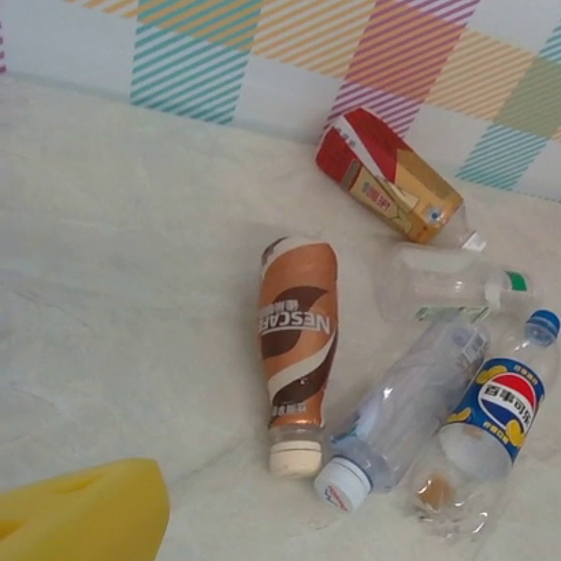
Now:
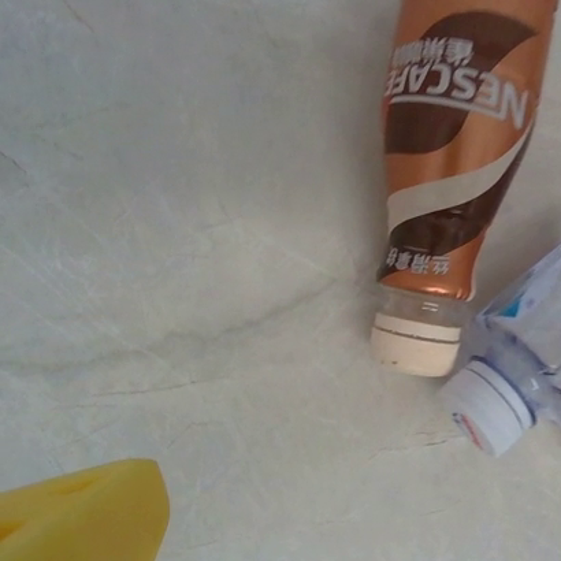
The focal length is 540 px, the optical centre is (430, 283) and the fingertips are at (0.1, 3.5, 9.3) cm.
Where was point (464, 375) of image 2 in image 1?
[328, 466]
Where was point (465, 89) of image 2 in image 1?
[298, 320]
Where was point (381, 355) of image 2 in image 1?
[277, 466]
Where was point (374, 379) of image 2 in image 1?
[276, 493]
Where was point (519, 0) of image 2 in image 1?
[317, 279]
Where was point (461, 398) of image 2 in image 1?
[327, 476]
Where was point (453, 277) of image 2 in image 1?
[310, 413]
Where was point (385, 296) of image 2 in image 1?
[274, 433]
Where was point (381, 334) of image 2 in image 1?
[275, 455]
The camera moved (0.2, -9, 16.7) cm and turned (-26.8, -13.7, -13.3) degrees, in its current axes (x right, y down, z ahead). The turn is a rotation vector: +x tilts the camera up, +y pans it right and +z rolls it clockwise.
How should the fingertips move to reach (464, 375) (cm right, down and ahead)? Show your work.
Match in image 1: (328, 466)
Lens distortion: small
With the camera's turn undone = (328, 466) rotated by (26.8, 13.7, 13.3) degrees = (453, 195)
Shift in y = 195 - 375 = -180 px
Pixels from centre = 195 - 283 = -88 px
Depth = (focal length × move down - pixels from centre × move ahead) / shift = (540 × (-9) - (-88) × 16.7) / (-180) = (-4860 - (-1469.6)) / (-180) = -3390.4 / (-180) = 18.8 cm
Right of the camera = (x - centre x) × depth / focal length = (464 - 430) × 18.8 / 540 = 1.2 cm
Down from the camera = (y - centre y) × depth / focal length = (375 - 283) × 18.8 / 540 = 3.2 cm
From the fingertips = (right, down, depth) - fingertips = (1.2, 3.2, 18.8) - (0.1, 3.5, 9.3) = (1.1, -0.3, 9.5) cm
Is that point where the fingertips would close? no
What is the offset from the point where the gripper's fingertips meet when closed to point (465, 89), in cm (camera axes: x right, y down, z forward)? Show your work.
Match in image 1: (298, 320)
Lens distortion: small
With the camera's turn undone = (298, 320) rotated by (26.8, 13.7, 13.3) degrees = (451, 40)
Shift in y = 40 - 89 = -49 px
Pixels from centre = 40 - 283 = -243 px
Depth = (focal length × move down - pixels from centre × move ahead) / shift = (540 × (-9) - (-243) × 16.7) / (-49) = (-4860 - (-4058.1)) / (-49) = -801.9 / (-49) = 16.4 cm
Right of the camera = (x - centre x) × depth / focal length = (465 - 430) × 16.4 / 540 = 1.1 cm
Down from the camera = (y - centre y) × depth / focal length = (89 - 283) × 16.4 / 540 = -5.9 cm
From the fingertips = (right, down, depth) - fingertips = (1.1, -5.9, 16.4) - (0.1, 3.5, 9.3) = (1.0, -9.4, 7.1) cm
Is that point where the fingertips would close? no
